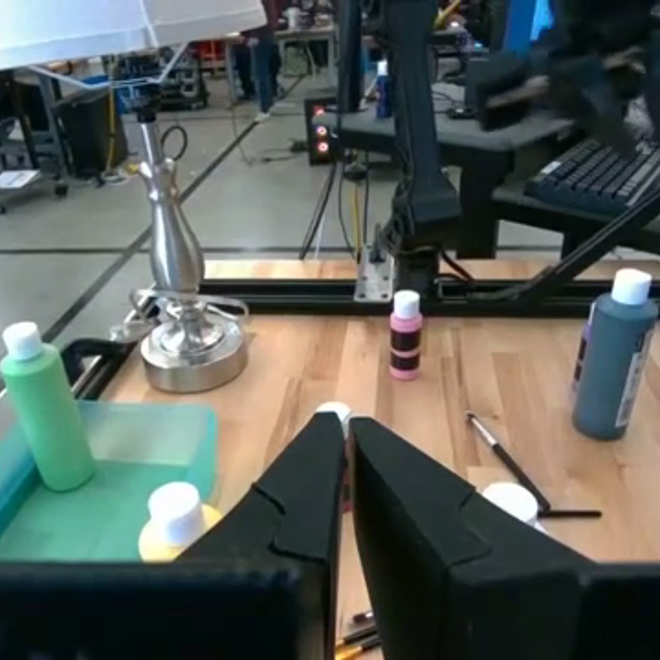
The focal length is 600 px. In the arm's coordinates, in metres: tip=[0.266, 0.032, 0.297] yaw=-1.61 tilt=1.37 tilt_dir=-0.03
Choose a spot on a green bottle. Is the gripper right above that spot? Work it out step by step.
Green bottle: pixel (30, 367)
Spot straight below the gripper: below the image
Error right in the image ≈ -0.200 m
Error up in the image ≈ 0.250 m
Image right, in the arm's axes = (cos(yaw), sin(yaw)) = (cos(-1.61), sin(-1.61)) = (-0.039, -0.999)
Image up, in the arm's axes = (-sin(yaw), cos(yaw)) = (0.999, -0.039)
Move = error right × image right + error up × image up = -0.200 × (-0.039, -0.999) + 0.250 × (0.999, -0.039) = (0.258, 0.190) m
New position = tip + move = (0.266, 0.032) + (0.258, 0.190) = (0.524, 0.222) m
Length of the move = √(0.258² + 0.190²) = 0.320 m
Lined up (within 0.02 m)? 0.320 ≥ 0.02, so no
